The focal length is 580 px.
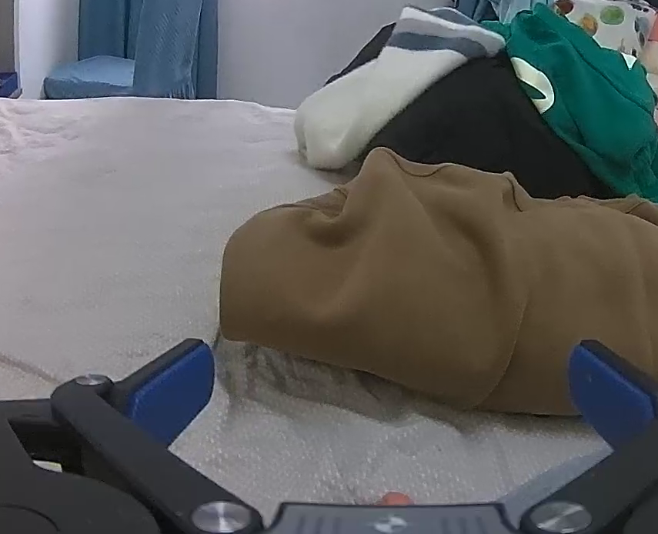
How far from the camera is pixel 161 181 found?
730mm

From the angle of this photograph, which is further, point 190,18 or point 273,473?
point 190,18

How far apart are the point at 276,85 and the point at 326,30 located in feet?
1.162

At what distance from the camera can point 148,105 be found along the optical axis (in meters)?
1.028

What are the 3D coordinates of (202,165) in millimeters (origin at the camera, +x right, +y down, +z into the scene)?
(-179, -139, 787)

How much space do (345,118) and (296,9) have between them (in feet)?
6.716

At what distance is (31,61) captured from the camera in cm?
165.6

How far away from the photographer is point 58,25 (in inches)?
74.95

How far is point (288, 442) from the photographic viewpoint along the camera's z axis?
0.360 metres

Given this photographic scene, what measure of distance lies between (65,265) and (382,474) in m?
0.369

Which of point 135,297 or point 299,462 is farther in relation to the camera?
point 135,297

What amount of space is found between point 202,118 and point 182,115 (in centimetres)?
4.4

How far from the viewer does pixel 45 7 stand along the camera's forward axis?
1.704m

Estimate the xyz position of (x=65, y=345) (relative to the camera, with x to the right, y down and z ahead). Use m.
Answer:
(-0.214, 0.066, 0.430)

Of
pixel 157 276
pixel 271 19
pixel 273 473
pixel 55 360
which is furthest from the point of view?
pixel 271 19

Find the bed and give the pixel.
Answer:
[8,221]

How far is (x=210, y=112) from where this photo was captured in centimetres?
101.8

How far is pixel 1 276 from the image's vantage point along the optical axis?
0.499m
